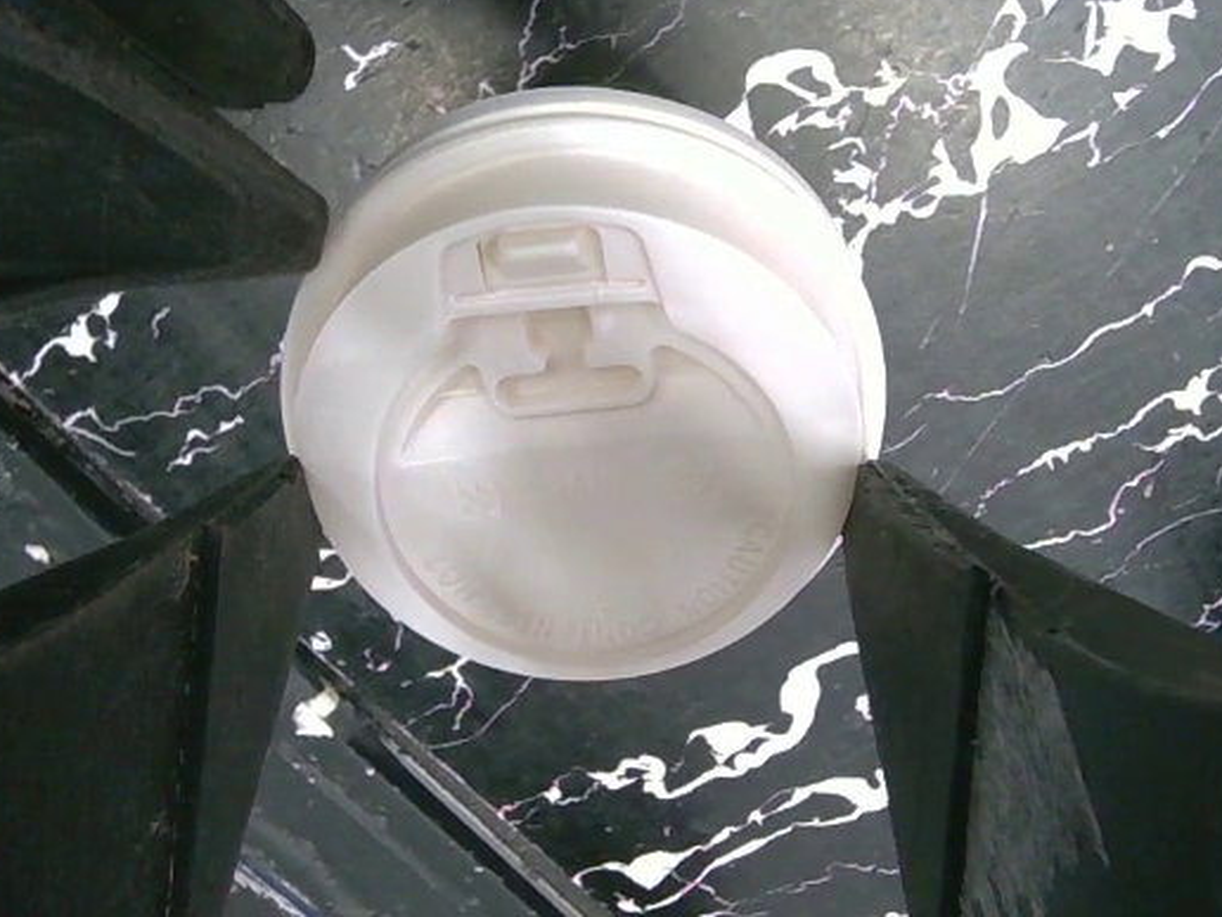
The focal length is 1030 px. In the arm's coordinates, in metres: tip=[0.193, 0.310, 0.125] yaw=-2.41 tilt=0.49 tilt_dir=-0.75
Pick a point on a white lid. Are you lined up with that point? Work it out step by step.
White lid: at (583, 385)
Spot straight below the gripper: (575, 480)
Gap right in the image ~ 0.003 m
Gap up in the image ~ 0.018 m
Image right, in the arm's axes = (cos(yaw), sin(yaw)) = (cos(-2.41), sin(-2.41)) = (-0.744, -0.668)
Image up, in the arm's axes = (-sin(yaw), cos(yaw)) = (0.668, -0.744)
Move = gap right * image right + gap up * image up = 0.003 * (-0.744, -0.668) + 0.018 * (0.668, -0.744) = (0.010, -0.015) m
Goal = tip + move = (0.193, 0.310) + (0.010, -0.015) = (0.203, 0.295) m
Length of the move = sqrt(0.010**2 + (-0.015)**2) = 0.018 m
Lined up (within 0.02 m)? 0.018 < 0.02, so yes
